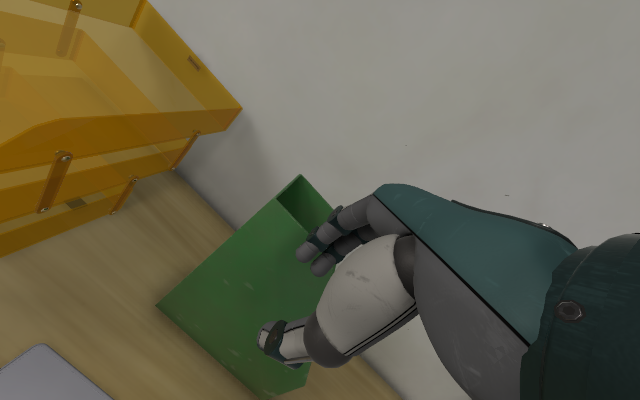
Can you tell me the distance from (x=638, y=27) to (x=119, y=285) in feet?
2.663

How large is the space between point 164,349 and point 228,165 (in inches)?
13.93

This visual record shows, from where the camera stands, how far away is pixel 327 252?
7.53 inches

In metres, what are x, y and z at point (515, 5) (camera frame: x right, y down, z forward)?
(0.271, -0.269, 0.342)

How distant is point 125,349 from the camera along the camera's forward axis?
34.6 centimetres

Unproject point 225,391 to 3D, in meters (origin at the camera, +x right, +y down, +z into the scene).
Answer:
(-0.155, 0.313, 0.404)

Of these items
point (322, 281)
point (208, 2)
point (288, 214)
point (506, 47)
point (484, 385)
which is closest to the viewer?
point (484, 385)

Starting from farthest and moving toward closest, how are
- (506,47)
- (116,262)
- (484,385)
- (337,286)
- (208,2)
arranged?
(208,2), (116,262), (506,47), (337,286), (484,385)

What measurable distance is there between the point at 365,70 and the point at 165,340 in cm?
54.1

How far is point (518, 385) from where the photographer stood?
0.046m

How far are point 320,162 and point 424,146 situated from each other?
19.5cm

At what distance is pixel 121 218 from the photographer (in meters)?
0.442

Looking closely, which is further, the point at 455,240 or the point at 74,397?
the point at 74,397

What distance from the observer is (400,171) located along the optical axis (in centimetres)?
46.7

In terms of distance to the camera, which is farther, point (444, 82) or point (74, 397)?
point (444, 82)

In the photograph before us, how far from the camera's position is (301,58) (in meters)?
0.433

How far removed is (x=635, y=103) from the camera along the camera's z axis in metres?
0.351

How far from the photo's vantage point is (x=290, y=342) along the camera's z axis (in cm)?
11.1

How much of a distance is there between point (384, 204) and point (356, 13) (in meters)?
0.405

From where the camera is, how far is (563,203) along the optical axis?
0.421 m

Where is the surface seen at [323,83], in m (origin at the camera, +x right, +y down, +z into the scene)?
(0.006, -0.207, 0.440)

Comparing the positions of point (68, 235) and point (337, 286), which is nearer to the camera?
point (337, 286)

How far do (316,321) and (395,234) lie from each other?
0.152 feet
